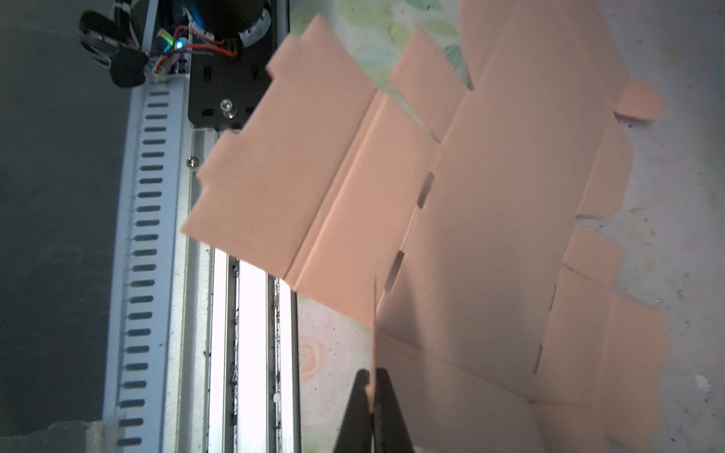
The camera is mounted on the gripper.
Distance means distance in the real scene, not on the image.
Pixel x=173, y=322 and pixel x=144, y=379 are 4.0 cm apart.
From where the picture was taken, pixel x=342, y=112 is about 12.3 cm away.
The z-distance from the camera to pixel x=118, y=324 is 18.8 cm.
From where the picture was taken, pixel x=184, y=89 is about 22.4 cm away.
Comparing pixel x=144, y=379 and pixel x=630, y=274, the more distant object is pixel x=630, y=274.
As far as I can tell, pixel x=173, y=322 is 19.0 cm from the camera.
